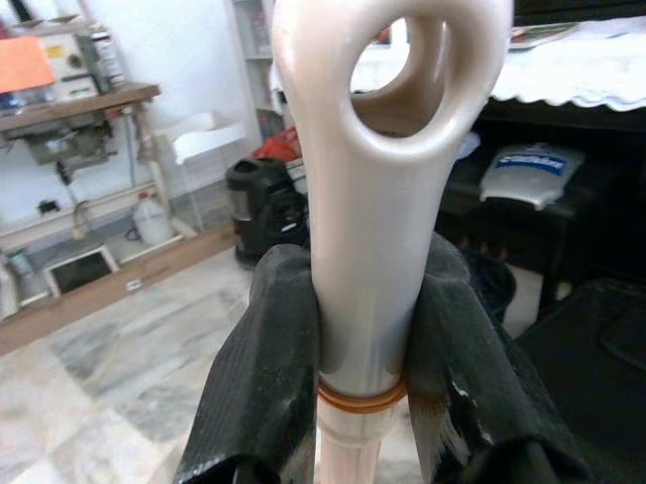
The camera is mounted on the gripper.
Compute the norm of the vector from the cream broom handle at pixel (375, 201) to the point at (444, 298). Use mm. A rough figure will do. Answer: 25 mm
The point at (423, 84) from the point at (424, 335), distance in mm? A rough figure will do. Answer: 43 mm
